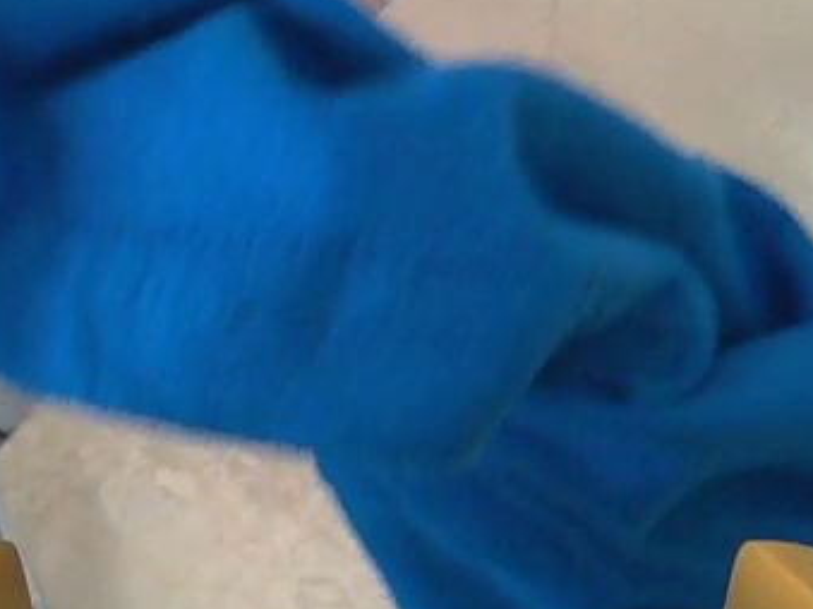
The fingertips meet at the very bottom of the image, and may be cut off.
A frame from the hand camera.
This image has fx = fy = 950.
The cloth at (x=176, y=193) sits 0.096 m from the camera.
The up/down offset of the cloth from the tool axis, in the gripper frame, is 0.034 m up.
I need to move sideways to line up with the cloth, and the move is 0.021 m to the left.
